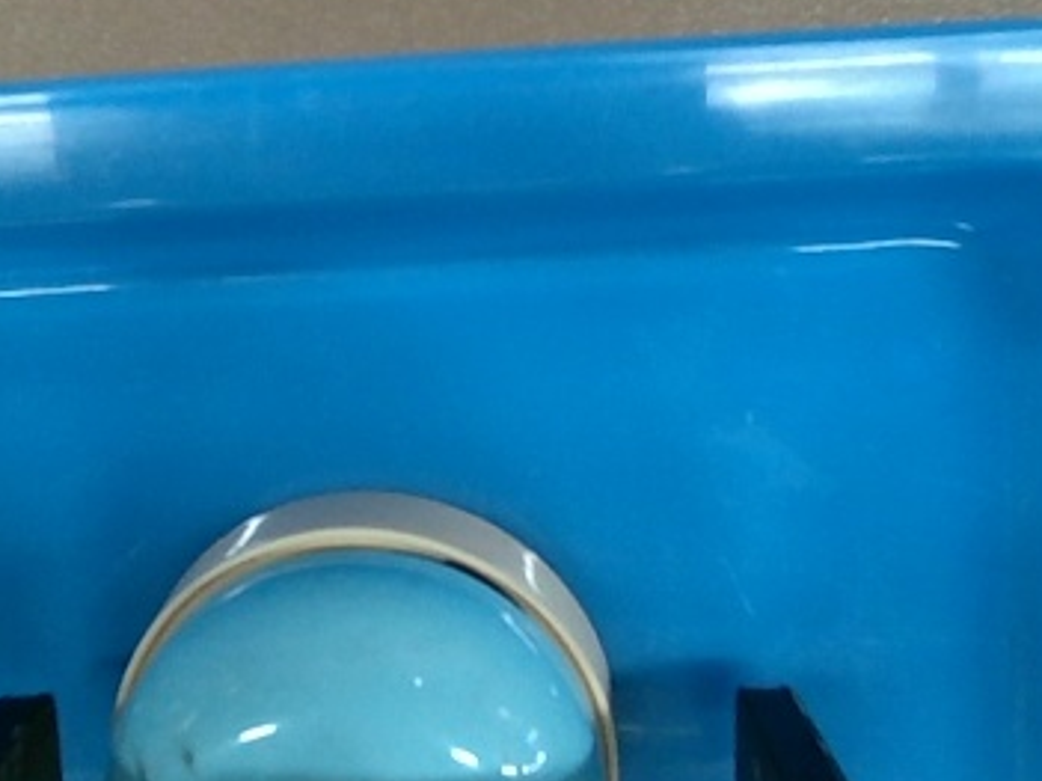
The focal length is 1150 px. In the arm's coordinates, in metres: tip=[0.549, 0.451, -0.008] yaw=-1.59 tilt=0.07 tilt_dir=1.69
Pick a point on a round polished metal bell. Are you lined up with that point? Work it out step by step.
Round polished metal bell: pixel (363, 746)
Spot straight below the gripper: (397, 711)
Offset right in the picture: about 0.002 m
Offset up in the picture: about 0.018 m (measured parallel to the ground, though from here the point appears below the landing spot)
Picture right, in the arm's axes = (cos(yaw), sin(yaw)) = (cos(-1.59), sin(-1.59)) = (-0.019, -1.000)
Picture up, in the arm's axes = (-sin(yaw), cos(yaw)) = (1.000, -0.019)
Move = offset right * picture right + offset up * picture up = 0.002 * (-0.019, -1.000) + 0.018 * (1.000, -0.019) = (0.018, -0.002) m
Target = tip + move = (0.549, 0.451) + (0.018, -0.002) = (0.567, 0.449) m
Distance to move = sqrt(0.018^2 + (-0.002)^2) = 0.018 m
Lined up (within 0.02 m)? 0.018 < 0.02, so yes
